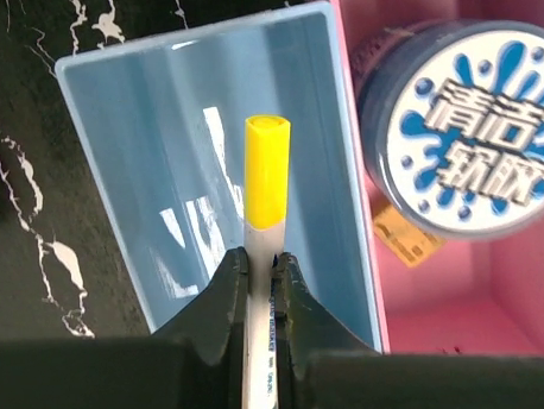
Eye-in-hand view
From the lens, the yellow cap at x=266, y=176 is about 0.122 m away.
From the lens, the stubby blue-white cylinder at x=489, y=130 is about 0.130 m away.
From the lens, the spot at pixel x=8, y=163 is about 0.199 m away.
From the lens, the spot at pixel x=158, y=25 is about 0.183 m away.
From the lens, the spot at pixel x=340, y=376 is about 0.040 m away.
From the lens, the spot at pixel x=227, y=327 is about 0.087 m away.
